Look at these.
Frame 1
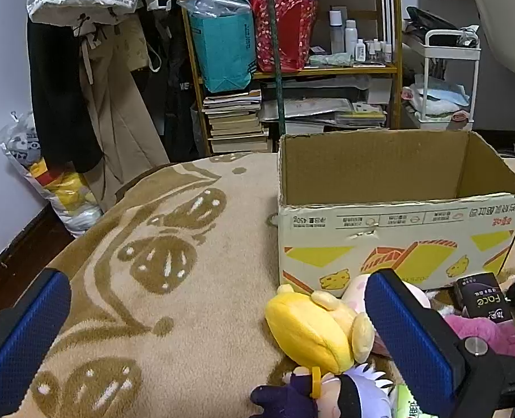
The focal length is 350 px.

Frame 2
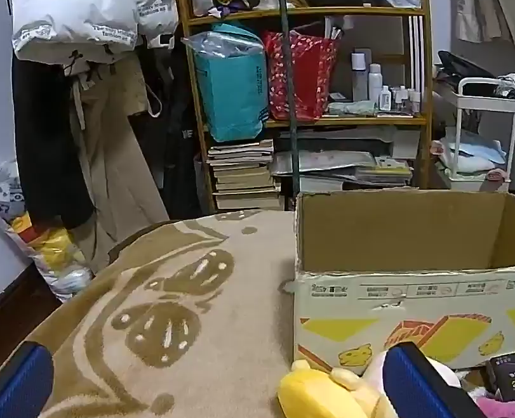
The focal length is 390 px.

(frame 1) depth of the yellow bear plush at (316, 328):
23 centimeters
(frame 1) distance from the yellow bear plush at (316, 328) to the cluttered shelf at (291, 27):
98 centimeters
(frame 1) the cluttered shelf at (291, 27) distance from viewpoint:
97 centimeters
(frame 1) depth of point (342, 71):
104 centimeters
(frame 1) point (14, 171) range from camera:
98 centimeters
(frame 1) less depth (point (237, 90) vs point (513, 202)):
point (513, 202)
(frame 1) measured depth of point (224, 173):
57 centimeters
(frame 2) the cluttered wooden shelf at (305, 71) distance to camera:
104 centimeters
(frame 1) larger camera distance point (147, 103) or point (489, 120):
point (489, 120)
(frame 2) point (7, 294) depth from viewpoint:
104 centimeters
